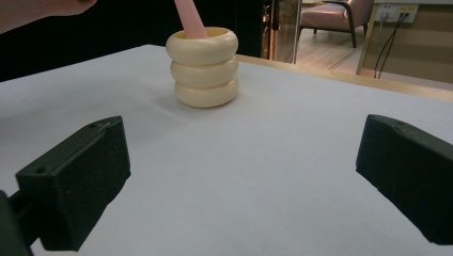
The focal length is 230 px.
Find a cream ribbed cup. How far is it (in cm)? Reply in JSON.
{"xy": [205, 65], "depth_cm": 31.3}
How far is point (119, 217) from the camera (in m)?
0.196
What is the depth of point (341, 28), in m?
2.905
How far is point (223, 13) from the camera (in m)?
1.386
